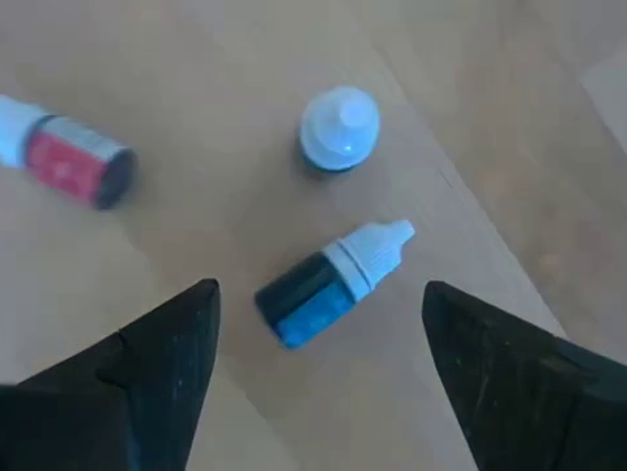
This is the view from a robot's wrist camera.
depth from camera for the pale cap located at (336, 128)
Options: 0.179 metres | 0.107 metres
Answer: 0.107 metres
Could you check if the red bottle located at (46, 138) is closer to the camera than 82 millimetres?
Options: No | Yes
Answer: No
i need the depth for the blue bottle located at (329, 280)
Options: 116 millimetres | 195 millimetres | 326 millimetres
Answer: 116 millimetres
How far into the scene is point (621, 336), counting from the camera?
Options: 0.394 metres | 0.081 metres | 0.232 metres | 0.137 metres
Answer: 0.137 metres
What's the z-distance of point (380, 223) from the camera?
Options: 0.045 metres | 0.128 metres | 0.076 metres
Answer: 0.128 metres
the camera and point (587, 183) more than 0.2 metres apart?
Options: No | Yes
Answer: No
